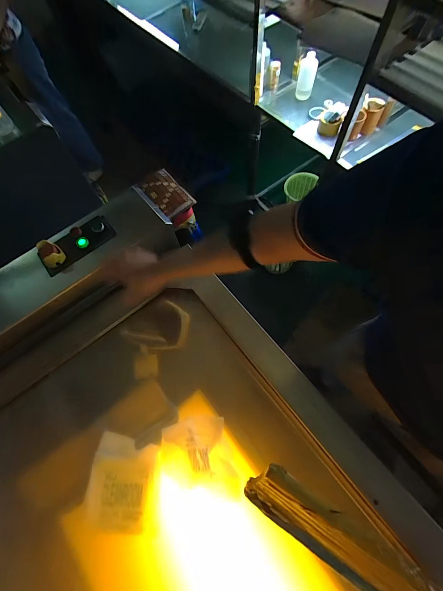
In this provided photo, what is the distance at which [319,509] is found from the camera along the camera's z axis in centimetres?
44.4

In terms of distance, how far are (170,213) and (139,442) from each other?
101.9 cm

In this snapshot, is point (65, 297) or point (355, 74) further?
point (355, 74)

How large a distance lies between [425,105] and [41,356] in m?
1.32

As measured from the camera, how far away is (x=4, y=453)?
69.5cm

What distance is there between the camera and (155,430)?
748 mm

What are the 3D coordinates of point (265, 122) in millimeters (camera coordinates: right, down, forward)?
(225, -886, 1386)

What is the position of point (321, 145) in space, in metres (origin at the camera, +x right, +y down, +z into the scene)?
(0.422, -0.630, 1.144)

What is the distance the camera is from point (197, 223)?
1485mm

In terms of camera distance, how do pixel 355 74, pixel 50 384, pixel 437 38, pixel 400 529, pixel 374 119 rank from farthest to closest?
pixel 355 74 → pixel 374 119 → pixel 437 38 → pixel 50 384 → pixel 400 529

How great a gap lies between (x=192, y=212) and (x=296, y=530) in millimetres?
1298

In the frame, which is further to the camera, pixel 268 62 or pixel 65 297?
pixel 268 62

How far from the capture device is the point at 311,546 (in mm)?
489

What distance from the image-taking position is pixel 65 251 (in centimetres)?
65.7

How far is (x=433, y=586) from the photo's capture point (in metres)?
0.40

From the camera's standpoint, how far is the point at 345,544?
0.45 m

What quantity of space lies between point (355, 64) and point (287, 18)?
412 millimetres

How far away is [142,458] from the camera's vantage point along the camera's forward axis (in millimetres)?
681

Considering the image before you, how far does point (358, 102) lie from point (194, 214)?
83.2cm

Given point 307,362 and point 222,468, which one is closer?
point 222,468

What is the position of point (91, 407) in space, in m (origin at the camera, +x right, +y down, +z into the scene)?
(-0.388, 0.334, 0.808)

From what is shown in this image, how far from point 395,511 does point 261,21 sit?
63.16 inches

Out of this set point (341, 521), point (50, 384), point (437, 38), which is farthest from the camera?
point (437, 38)
